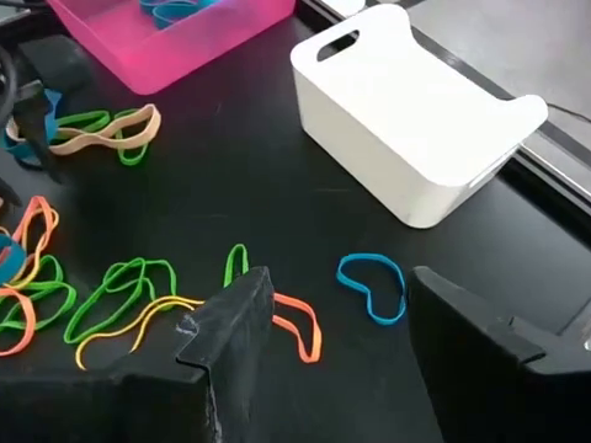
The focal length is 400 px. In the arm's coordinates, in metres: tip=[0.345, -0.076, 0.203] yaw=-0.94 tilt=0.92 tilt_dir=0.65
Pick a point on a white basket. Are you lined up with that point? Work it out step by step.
White basket: at (411, 127)
Spot straight below the gripper: (329, 399)
Error right in the picture ≈ 0.089 m
Error up in the picture ≈ 0.249 m
Picture right, in the arm's axes = (cos(yaw), sin(yaw)) = (cos(-0.94), sin(-0.94)) = (0.590, -0.808)
Picture up, in the arm's axes = (-sin(yaw), cos(yaw)) = (0.808, 0.590)
Move = error right × picture right + error up × picture up = 0.089 × (0.590, -0.808) + 0.249 × (0.808, 0.590) = (0.254, 0.075) m
Target = tip + move = (0.345, -0.076) + (0.254, 0.075) = (0.599, -0.001) m
Distance to move = √(0.254² + 0.075²) = 0.265 m
Lined up (within 0.02 m)? 0.265 ≥ 0.02, so no
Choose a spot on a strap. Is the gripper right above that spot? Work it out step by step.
Strap: at (356, 257)
Spot straight below the gripper: (329, 399)
Error right in the picture ≈ 0.025 m
Error up in the picture ≈ 0.109 m
Picture right, in the arm's axes = (cos(yaw), sin(yaw)) = (cos(-0.94), sin(-0.94)) = (0.590, -0.808)
Picture up, in the arm's axes = (-sin(yaw), cos(yaw)) = (0.808, 0.590)
Move = error right × picture right + error up × picture up = 0.025 × (0.590, -0.808) + 0.109 × (0.808, 0.590) = (0.103, 0.044) m
Target = tip + move = (0.345, -0.076) + (0.103, 0.044) = (0.448, -0.032) m
Distance to move = √(0.103² + 0.044²) = 0.112 m
Lined up (within 0.02 m)? 0.112 ≥ 0.02, so no
